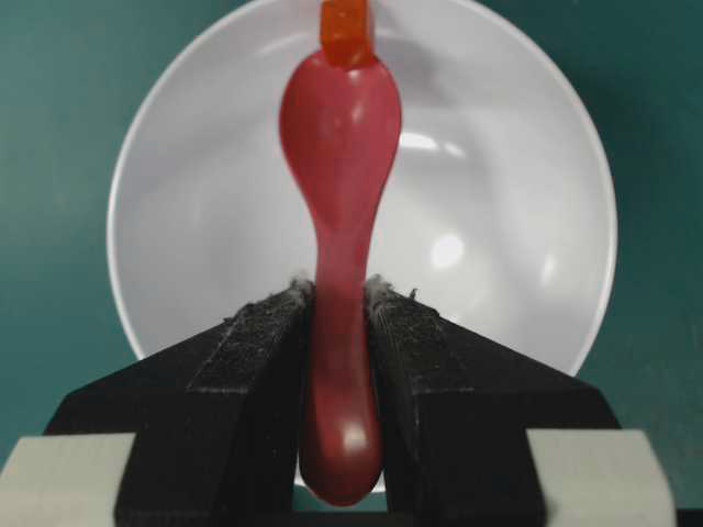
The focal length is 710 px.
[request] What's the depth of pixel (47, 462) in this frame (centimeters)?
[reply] 7.5
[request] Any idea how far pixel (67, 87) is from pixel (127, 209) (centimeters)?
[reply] 10.3
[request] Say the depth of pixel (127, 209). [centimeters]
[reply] 22.7
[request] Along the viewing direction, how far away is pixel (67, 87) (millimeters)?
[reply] 298
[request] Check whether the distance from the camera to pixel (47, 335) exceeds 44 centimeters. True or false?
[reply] False.
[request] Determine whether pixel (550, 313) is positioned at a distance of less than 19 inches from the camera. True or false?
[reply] True.
